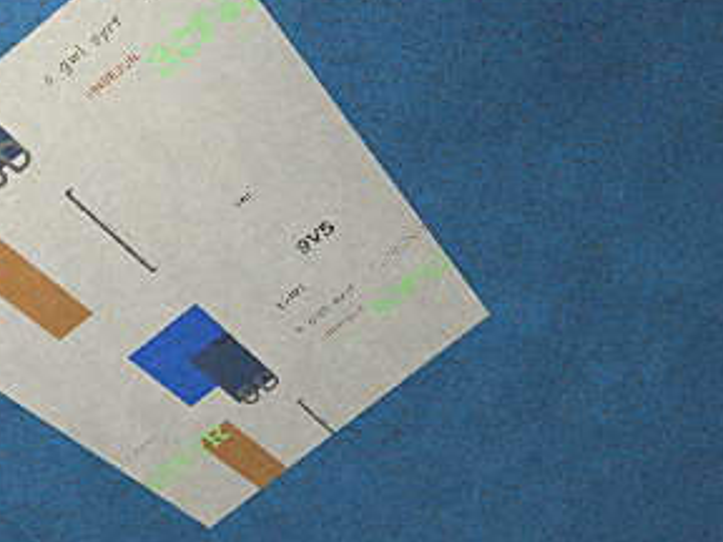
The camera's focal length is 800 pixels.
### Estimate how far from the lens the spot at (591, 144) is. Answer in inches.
17.4

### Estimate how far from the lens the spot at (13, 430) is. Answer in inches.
15.3

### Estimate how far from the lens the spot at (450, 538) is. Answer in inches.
24.0

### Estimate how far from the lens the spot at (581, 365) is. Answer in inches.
21.8

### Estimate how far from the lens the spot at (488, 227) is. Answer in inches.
17.5

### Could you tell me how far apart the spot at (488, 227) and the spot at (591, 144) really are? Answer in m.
0.069

